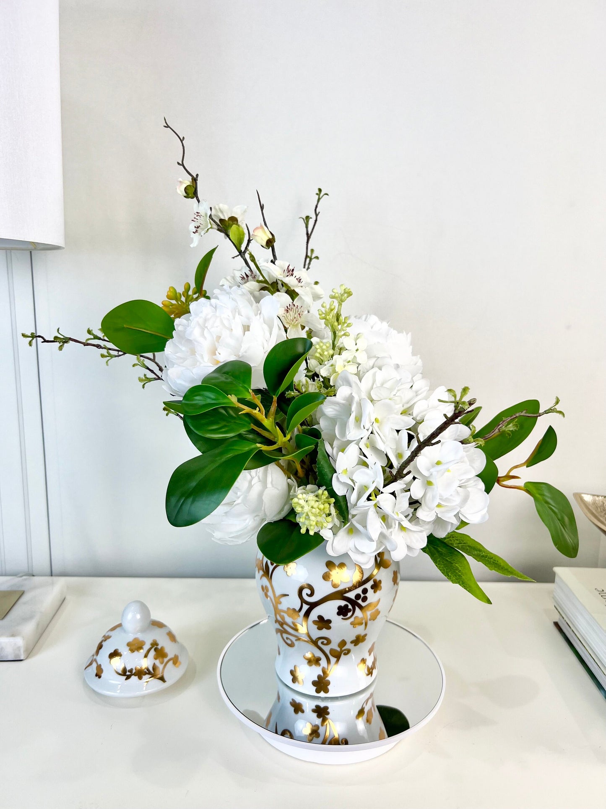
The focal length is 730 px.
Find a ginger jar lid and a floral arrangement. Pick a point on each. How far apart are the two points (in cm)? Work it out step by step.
Ginger jar lid: pixel (136, 656), depth ≈ 79.2 cm
Floral arrangement: pixel (318, 414), depth ≈ 66.2 cm
Gap in the image plane ≈ 32.8 cm
Depth gap = 79.2 − 66.2 = 13.0 cm
Distance = √(gap in the image plane² + depth gap²) = √(32.8² + 13.0²) = 35.3 cm
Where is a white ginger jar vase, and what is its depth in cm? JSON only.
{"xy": [327, 618], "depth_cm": 69.0}
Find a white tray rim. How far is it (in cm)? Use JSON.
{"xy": [330, 747], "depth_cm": 68.7}
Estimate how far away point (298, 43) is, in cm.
91.0
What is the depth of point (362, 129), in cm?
93.3
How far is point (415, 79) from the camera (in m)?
0.92
